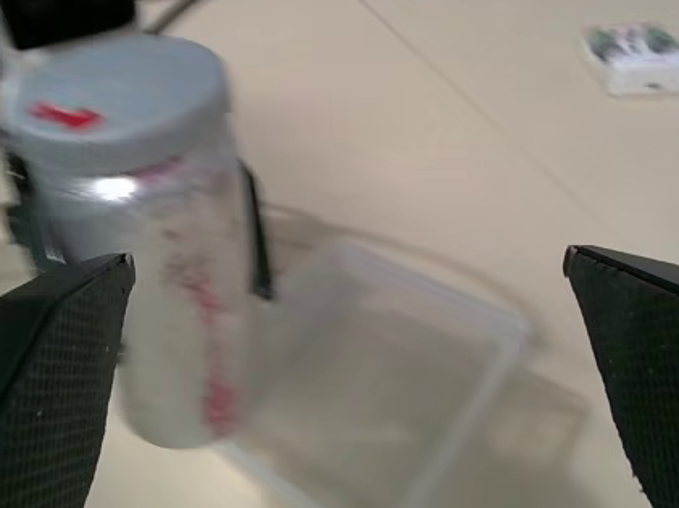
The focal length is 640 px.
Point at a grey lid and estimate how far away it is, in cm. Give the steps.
Pixel: (116, 104)
Edges: (9, 130), (225, 79)
Span in pixels = √((225 − 9)² + (130 − 79)²) = 222 px
Real span ≈ 5.0 cm
Depth = focal length × real span ÷ span in pixels = 640 × 5.0 ÷ 222 = 14.4 cm
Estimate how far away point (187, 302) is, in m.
0.166
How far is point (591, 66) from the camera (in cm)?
49.3
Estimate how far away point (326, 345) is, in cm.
31.0
